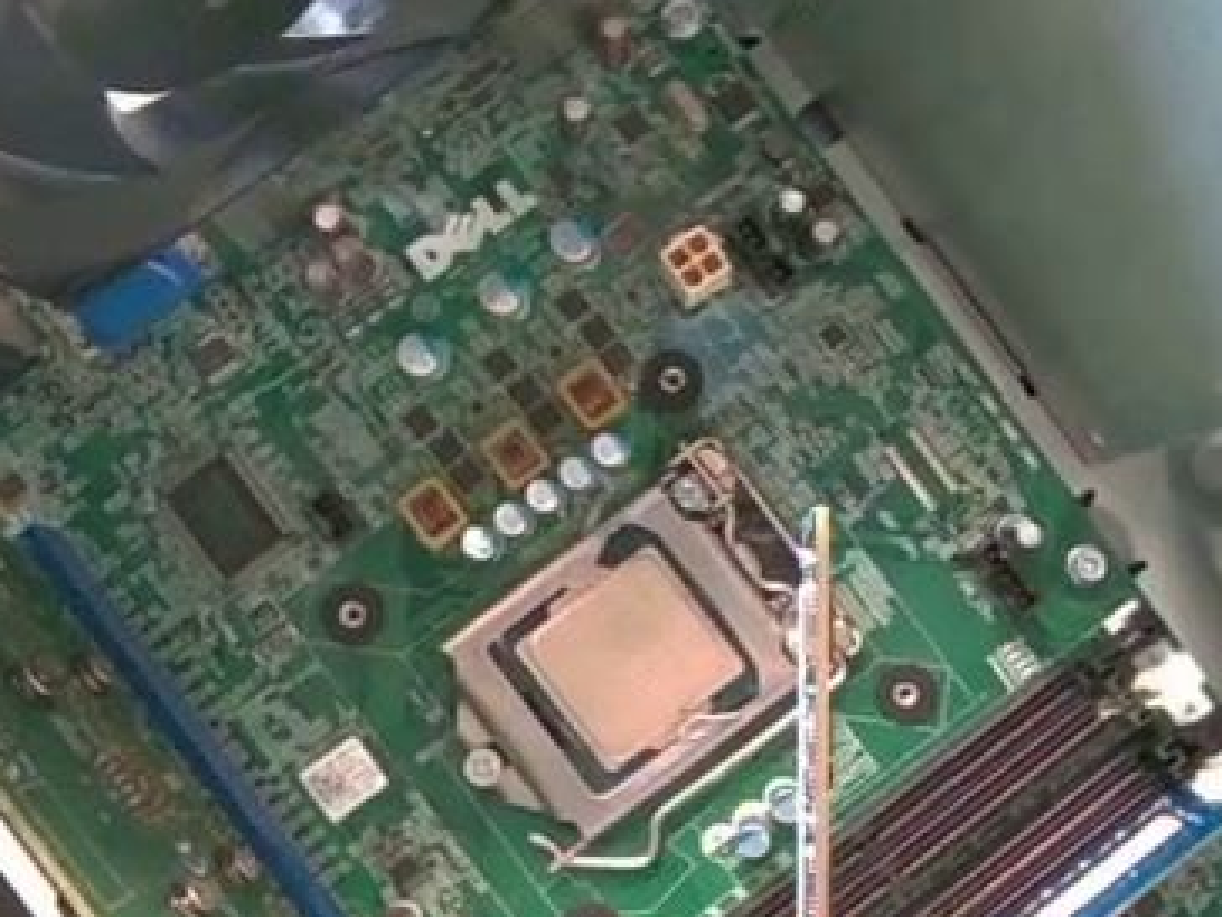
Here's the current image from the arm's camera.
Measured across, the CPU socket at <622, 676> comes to 2.6 inches.
